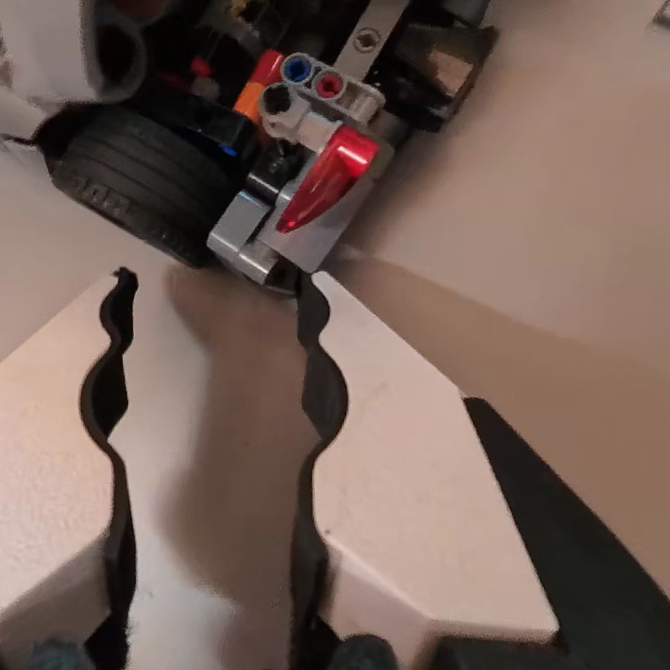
1. Can you measure the point at (x=450, y=137) to the point at (x=71, y=500)? Use cm. Roughly is fine.
Approx. 14 centimetres.
2. How far is it from the point at (x=583, y=158) over to the point at (x=50, y=350)? Use cm. Roughly is fine.
Approx. 14 centimetres.
3. How do the point at (x=450, y=137) and the point at (x=71, y=500) compare, which is closer to the camera?
The point at (x=71, y=500).
4. What's the front-to-back distance from the point at (x=425, y=649) to the point at (x=50, y=350), relative to the camera? Use cm. Roughly is fine.
Approx. 3 centimetres.
5. Checking: how far is the point at (x=583, y=158) from my camera right now? Use cm. Roughly is fine.
Approx. 16 centimetres.
6. For this image, determine the depth of the point at (x=523, y=230). Use cm. Roughly is fine.
Approx. 16 centimetres.
7. What's the length of the vector from the point at (x=523, y=230) to the point at (x=385, y=258)? Use cm. Roughly is fine.
Approx. 3 centimetres.
